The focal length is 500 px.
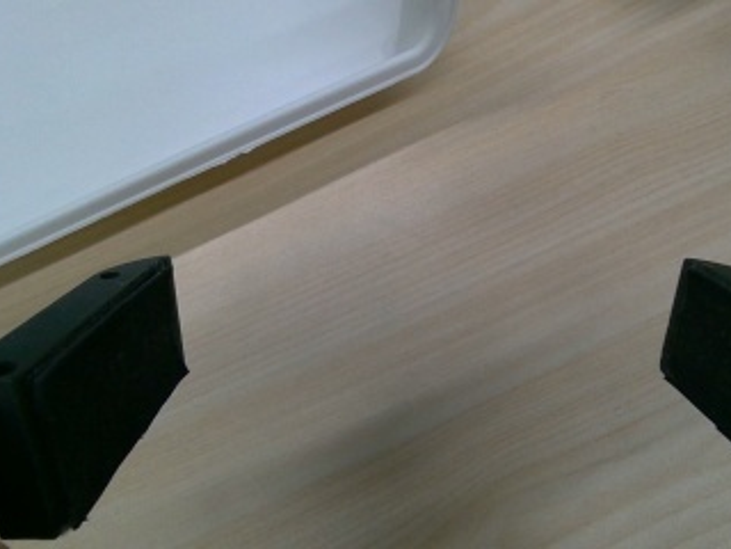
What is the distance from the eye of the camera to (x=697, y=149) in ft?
0.516

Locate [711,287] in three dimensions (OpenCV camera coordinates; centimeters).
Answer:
(5.7, 0.2, 7.8)

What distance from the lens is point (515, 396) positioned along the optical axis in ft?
0.454

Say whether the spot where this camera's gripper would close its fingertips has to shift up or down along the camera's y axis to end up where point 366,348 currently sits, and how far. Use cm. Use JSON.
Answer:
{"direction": "down", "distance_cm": 2.0}

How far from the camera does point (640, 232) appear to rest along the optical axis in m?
0.150

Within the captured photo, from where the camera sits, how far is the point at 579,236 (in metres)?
0.152

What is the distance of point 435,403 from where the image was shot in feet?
0.459

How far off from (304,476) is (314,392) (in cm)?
2.3

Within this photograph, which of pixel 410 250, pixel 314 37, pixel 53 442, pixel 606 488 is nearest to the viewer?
pixel 53 442

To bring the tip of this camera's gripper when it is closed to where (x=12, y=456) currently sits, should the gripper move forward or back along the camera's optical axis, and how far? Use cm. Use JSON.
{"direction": "back", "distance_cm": 5.1}

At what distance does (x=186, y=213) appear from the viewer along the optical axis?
166 millimetres

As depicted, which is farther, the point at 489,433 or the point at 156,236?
the point at 156,236

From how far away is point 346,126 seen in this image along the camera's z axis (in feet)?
0.563

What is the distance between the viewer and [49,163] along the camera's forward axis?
0.179 metres

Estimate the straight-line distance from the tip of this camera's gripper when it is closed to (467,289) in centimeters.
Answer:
4.2

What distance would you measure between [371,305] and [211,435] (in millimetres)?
59

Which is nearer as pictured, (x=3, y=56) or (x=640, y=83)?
(x=640, y=83)

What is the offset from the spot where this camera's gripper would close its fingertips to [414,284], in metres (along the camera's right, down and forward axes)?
(0.001, 0.001, 0.040)

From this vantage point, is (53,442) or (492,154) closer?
(53,442)

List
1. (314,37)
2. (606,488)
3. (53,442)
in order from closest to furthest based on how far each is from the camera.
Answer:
(53,442), (606,488), (314,37)

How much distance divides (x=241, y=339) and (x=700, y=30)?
0.192 meters

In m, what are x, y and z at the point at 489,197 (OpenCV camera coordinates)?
(0.040, -0.025, 0.158)

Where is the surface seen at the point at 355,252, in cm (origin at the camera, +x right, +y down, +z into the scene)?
(-0.3, -0.7, 15.6)

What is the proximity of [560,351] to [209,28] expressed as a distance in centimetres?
17.2

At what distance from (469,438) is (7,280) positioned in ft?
0.503

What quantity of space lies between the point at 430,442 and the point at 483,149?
95 mm

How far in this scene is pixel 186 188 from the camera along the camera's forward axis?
0.555 ft
